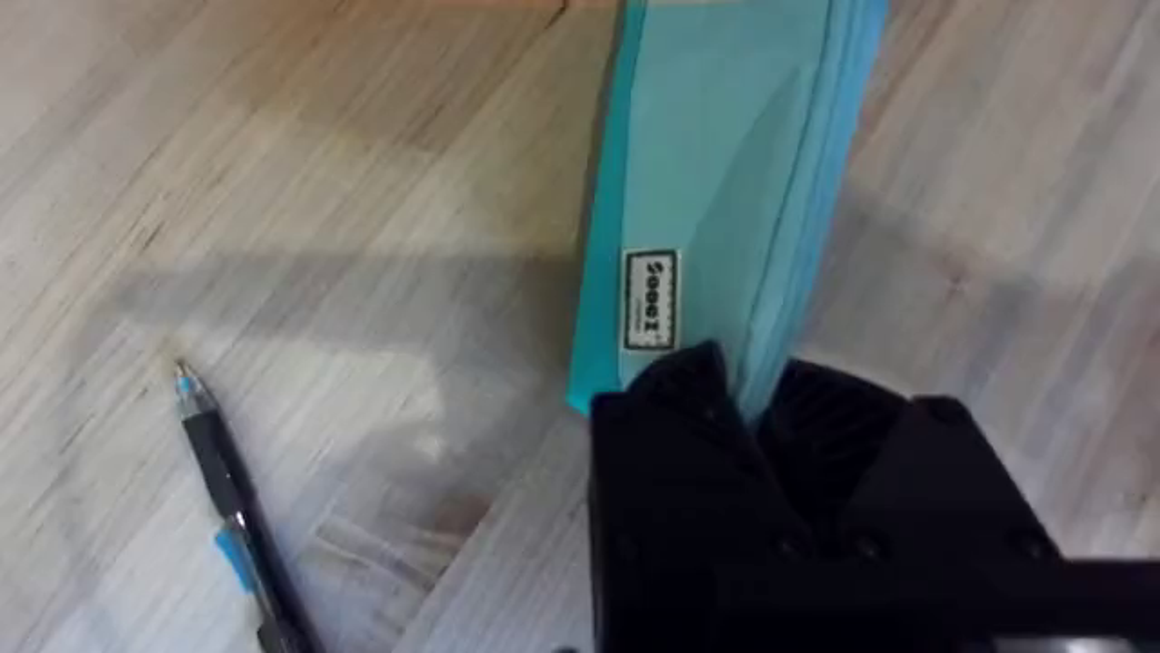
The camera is 24.4 centimetres above the table.
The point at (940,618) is 17.9 centimetres above the table.
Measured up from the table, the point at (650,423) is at 12.7 centimetres.
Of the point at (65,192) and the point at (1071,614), the point at (65,192) is lower.
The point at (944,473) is 15.4 centimetres above the table.
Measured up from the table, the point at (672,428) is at 13.0 centimetres.
